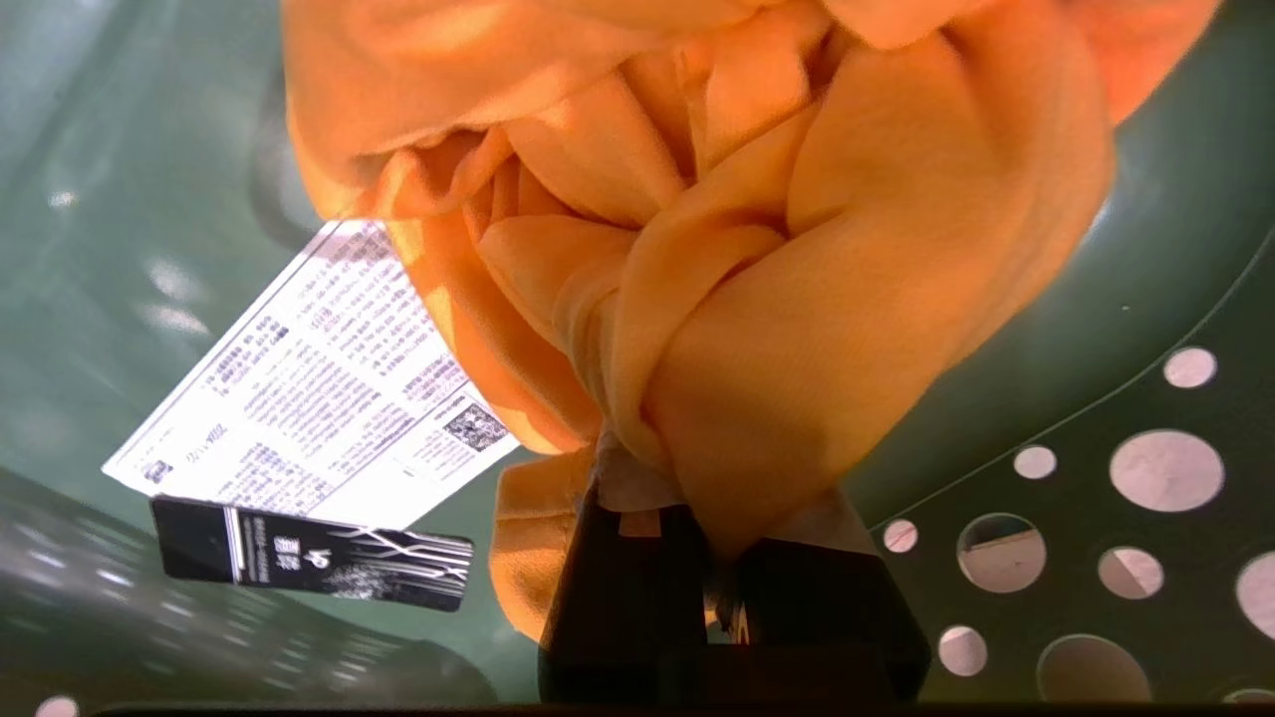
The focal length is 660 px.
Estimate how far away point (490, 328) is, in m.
0.148
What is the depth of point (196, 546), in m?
0.219
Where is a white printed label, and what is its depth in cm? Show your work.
Position in the image: (330, 424)
Edge pixels: (227, 334), (417, 517)
Size in the image = √((417 - 227)² + (517 - 334)²) = 264 px
Real size ≈ 8.2 cm
Depth = focal length · real size / size in the image = 660 · 8.2 / 264 = 20.5 cm
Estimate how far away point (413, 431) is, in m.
0.195
